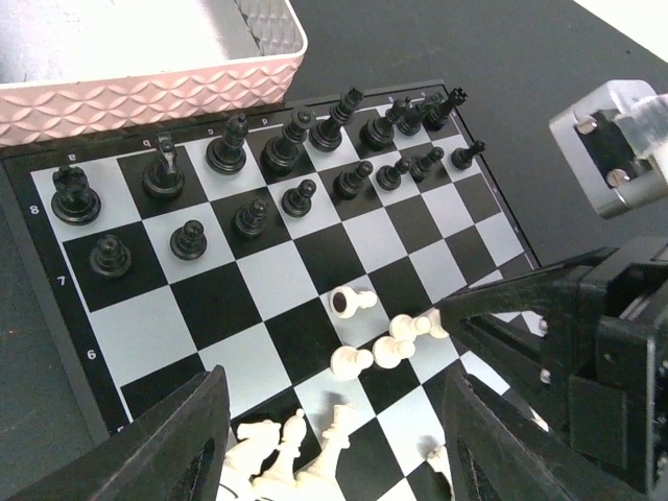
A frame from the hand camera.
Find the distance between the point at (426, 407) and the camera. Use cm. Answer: I'd estimate 21.1 cm.
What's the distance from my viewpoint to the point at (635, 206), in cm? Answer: The depth is 12.3 cm.
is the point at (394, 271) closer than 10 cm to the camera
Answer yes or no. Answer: No.
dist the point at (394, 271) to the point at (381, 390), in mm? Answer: Best guess: 64 mm.
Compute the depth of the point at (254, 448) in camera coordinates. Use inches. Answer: Its depth is about 6.4 in.
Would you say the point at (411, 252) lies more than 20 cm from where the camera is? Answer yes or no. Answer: Yes.
